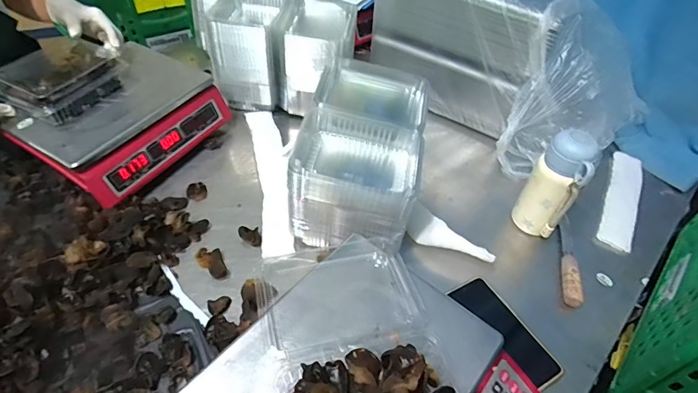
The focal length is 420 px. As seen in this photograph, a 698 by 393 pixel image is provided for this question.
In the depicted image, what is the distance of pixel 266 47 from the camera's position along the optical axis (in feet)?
2.617

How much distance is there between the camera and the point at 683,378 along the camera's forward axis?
45.5 centimetres

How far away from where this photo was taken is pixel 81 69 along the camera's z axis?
2.336 ft

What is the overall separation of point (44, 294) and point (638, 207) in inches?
38.52

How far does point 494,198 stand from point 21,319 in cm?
75.5

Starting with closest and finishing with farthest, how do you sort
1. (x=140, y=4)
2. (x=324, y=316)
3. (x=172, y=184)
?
1. (x=324, y=316)
2. (x=172, y=184)
3. (x=140, y=4)

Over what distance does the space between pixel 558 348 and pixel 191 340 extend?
0.495 metres

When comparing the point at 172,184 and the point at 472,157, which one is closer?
the point at 172,184

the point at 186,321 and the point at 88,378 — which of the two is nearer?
the point at 88,378

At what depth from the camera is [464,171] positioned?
84.5 cm

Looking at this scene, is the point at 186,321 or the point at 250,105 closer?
the point at 186,321

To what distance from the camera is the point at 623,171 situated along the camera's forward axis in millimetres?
852

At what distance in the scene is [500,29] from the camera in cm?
76.3

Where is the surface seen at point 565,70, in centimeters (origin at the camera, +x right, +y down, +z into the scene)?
(39.6, -23.0, 76.3)

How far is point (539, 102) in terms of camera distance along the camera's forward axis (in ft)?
2.613

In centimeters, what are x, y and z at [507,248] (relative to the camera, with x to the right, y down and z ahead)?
(26.2, 8.6, 69.1)

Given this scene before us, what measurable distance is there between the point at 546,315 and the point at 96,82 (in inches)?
31.93

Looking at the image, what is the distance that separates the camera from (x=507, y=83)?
0.810 metres

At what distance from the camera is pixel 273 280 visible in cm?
62.2

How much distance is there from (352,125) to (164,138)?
13.73 inches

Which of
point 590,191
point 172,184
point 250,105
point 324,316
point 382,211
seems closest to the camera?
point 324,316

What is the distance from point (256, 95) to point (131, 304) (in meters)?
0.481

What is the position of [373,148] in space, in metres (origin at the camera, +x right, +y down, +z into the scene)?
(0.037, -0.073, 0.634)
